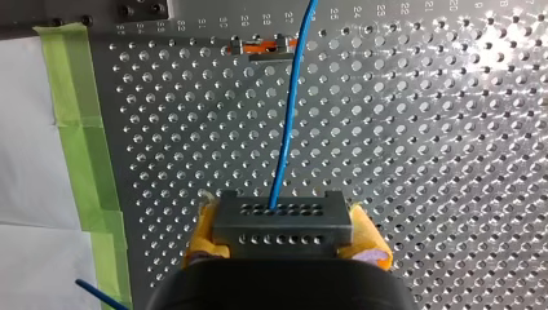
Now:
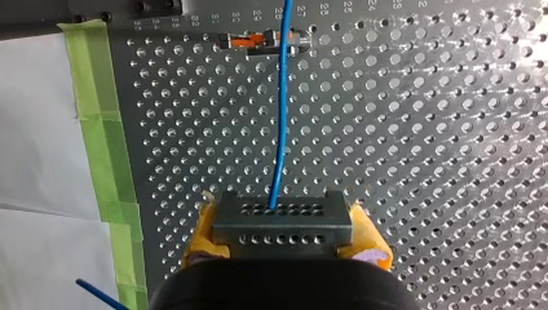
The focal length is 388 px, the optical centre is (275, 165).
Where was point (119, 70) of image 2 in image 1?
[101, 75]
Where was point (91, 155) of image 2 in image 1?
[70, 163]
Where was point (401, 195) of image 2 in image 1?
[386, 194]
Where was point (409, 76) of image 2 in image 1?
[392, 80]
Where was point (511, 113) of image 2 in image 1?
[486, 113]
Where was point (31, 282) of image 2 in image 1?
[4, 298]
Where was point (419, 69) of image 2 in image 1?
[402, 73]
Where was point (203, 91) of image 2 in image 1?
[190, 95]
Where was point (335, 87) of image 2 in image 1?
[322, 91]
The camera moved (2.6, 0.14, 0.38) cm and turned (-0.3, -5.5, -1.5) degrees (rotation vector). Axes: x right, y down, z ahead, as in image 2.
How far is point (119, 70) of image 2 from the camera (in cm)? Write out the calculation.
In image 1: (101, 75)
Lens distortion: small
With the camera's turn undone = (101, 75) rotated by (0.3, 5.5, 1.5) degrees = (146, 72)
Shift in x = 146 - 119 = 27 px
Pixels from centre = 146 - 275 = -129 px
Depth = (focal length × move right - pixels from centre × move ahead) / shift = (388 × 2.6 - (-129) × 0.38) / 27 = (1008.8 - (-49.02)) / 27 = 1057.82 / 27 = 39.2 cm
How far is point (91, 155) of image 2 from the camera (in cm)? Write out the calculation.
In image 1: (70, 163)
Lens distortion: small
With the camera's turn undone = (70, 163) rotated by (0.3, 5.5, 1.5) degrees = (116, 156)
Shift in x = 116 - 91 = 25 px
Pixels from centre = 116 - 275 = -159 px
Depth = (focal length × move right - pixels from centre × move ahead) / shift = (388 × 2.6 - (-159) × 0.38) / 25 = (1008.8 - (-60.42)) / 25 = 1069.22 / 25 = 42.8 cm
